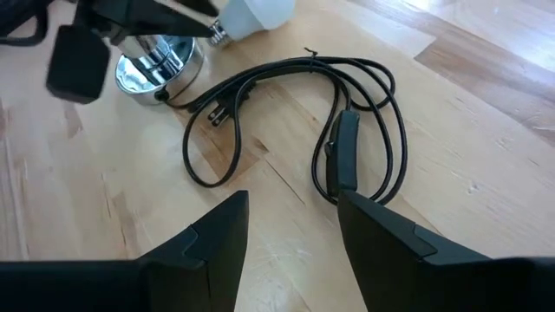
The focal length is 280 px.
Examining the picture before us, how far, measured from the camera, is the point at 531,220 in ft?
0.532

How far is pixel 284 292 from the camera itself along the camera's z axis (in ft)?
0.601

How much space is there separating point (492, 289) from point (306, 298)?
15.2cm

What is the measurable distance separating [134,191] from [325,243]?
0.173 metres

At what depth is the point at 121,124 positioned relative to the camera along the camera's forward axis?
0.961ft

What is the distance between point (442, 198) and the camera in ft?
0.591

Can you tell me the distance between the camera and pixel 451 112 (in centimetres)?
20.1

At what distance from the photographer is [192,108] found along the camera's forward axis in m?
0.268

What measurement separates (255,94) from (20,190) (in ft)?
0.887

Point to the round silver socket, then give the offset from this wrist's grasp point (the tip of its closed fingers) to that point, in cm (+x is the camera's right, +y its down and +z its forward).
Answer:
(161, 67), offset (-12.2, -10.3, 16.6)

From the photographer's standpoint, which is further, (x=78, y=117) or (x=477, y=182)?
(x=78, y=117)

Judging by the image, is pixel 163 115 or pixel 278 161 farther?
pixel 163 115

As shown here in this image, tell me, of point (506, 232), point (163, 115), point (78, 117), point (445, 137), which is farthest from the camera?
point (78, 117)

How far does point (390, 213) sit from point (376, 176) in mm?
118

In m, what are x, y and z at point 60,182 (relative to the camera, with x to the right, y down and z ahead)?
(-0.218, 0.029, 0.283)

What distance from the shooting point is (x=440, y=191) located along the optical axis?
182 mm

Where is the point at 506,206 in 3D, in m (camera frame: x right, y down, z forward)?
(0.139, 0.032, 0.168)

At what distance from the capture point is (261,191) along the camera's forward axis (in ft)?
0.713
